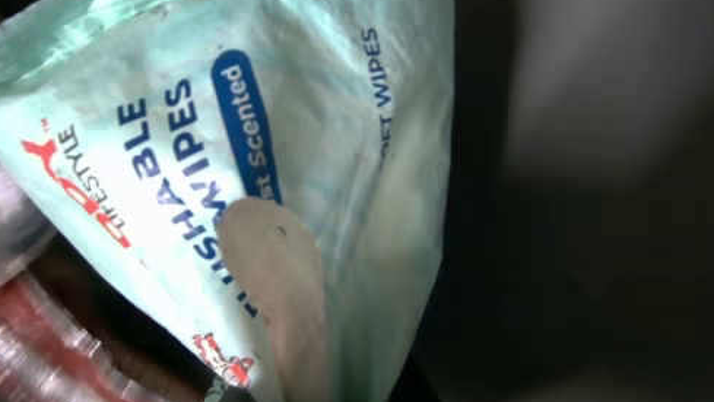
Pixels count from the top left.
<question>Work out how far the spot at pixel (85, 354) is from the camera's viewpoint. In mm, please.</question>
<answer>About 106 mm from the camera.</answer>
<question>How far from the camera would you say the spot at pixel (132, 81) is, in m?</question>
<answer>About 0.07 m from the camera.</answer>
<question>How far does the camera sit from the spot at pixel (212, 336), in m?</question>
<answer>Roughly 0.07 m.</answer>
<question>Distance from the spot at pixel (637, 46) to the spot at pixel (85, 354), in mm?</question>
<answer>Best guess: 134 mm.</answer>
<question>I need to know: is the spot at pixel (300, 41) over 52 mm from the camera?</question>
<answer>Yep</answer>
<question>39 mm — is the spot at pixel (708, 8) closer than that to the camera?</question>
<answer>Nope</answer>
